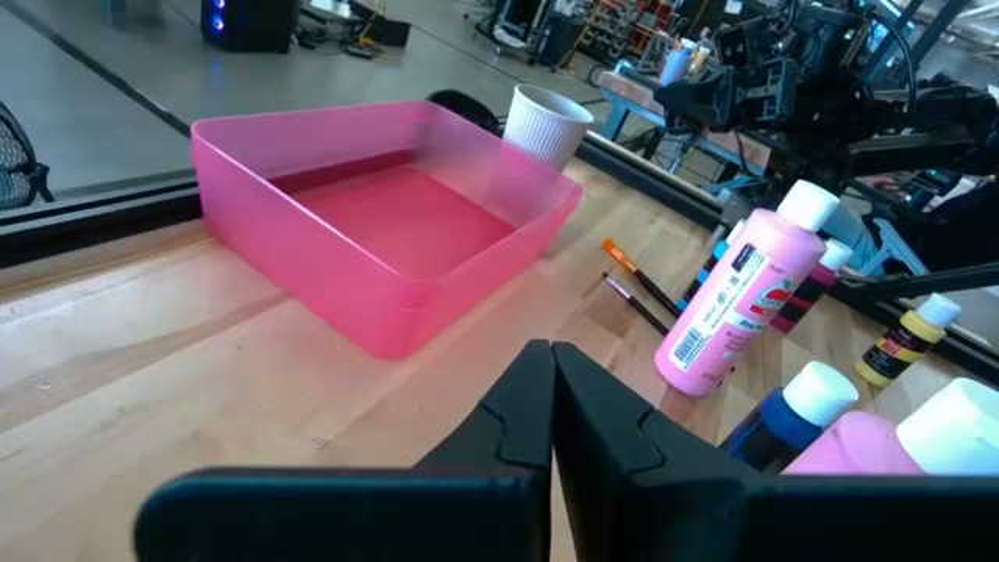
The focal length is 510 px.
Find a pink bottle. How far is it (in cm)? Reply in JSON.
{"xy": [775, 252], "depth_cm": 31.1}
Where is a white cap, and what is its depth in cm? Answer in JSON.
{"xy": [948, 434], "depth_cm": 12.9}
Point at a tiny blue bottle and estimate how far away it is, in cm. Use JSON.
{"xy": [803, 406], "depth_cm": 25.5}
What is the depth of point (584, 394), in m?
0.08
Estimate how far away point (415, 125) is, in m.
0.49
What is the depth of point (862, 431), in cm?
15.1
